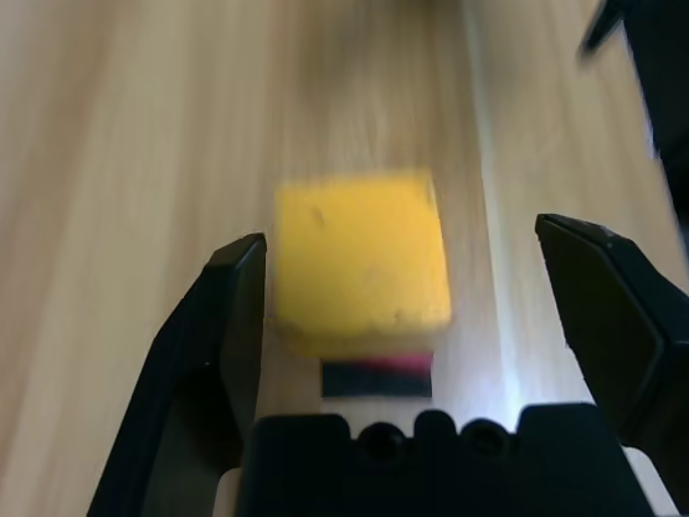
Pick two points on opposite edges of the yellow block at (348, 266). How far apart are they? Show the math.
Real size: about 5.2 cm
Endpoints: (274, 273), (446, 258)
Size in the image = sqrt((446 - 274)^2 + (273 - 258)^2) = 173 px
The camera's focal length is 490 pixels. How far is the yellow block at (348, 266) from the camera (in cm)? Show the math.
Distance = focal length * real size / size in the image = 490 * 5.2 / 173 = 14.7 cm
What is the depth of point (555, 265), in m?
0.113
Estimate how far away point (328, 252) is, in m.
0.149
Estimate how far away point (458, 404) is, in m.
0.216
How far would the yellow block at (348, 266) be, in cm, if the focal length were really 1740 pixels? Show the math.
Distance = focal length * real size / size in the image = 1740 * 5.2 / 173 = 52.3 cm
